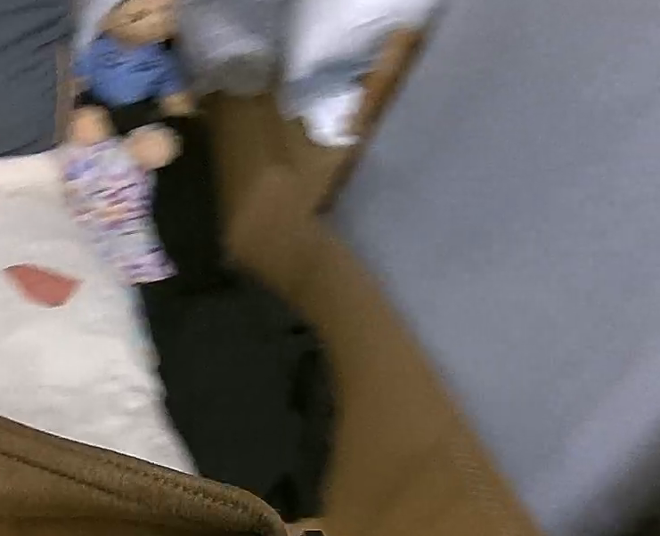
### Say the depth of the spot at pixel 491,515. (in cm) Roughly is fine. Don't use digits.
Forty-nine centimetres

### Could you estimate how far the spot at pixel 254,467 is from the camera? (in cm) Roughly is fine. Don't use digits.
Sixty-three centimetres

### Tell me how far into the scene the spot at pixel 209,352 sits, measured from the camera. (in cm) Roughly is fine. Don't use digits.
Sixty-six centimetres

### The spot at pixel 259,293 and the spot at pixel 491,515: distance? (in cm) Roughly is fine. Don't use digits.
Thirty-four centimetres

